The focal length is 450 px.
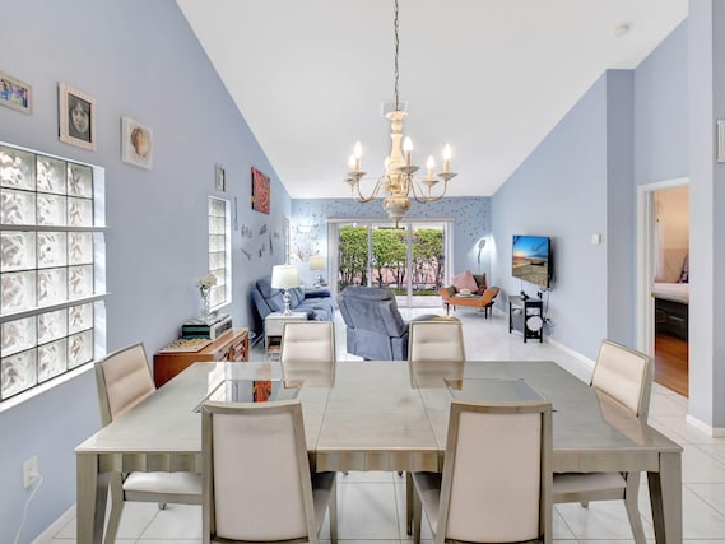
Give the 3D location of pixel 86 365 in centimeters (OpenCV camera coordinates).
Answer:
(-150, 50, 247)

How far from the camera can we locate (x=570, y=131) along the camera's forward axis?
5.36m

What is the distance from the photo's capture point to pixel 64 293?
93.0 inches

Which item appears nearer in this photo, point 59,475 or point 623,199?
point 59,475

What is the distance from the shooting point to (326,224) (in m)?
9.28

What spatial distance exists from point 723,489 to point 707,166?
6.67ft

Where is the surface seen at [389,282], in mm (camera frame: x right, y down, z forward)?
(568, 214, 9483)

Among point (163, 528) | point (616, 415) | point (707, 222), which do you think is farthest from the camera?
point (707, 222)

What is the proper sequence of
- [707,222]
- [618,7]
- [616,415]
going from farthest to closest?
1. [618,7]
2. [707,222]
3. [616,415]

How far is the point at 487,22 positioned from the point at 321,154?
3.27 metres

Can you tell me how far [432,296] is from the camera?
31.2ft

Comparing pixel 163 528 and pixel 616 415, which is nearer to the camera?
pixel 616 415

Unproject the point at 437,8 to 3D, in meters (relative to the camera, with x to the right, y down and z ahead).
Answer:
(0.62, -2.15, 3.67)

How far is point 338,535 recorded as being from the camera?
2.05 metres

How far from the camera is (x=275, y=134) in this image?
234 inches

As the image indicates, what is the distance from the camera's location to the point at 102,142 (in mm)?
2583

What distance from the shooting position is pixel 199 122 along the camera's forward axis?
4.03 metres

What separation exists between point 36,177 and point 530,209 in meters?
6.13

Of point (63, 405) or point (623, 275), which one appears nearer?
point (63, 405)

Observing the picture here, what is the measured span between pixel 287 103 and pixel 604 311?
4.09 m

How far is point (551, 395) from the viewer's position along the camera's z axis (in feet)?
6.29

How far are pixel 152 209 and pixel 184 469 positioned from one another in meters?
2.20

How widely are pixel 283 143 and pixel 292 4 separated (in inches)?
107
